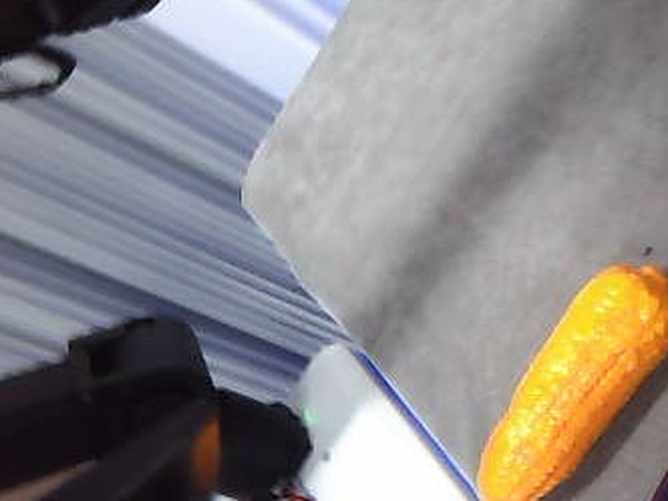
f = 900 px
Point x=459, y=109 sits 0.628 m from the camera.
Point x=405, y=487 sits 0.517 m from the camera.
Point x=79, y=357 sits 0.486 m from the camera.
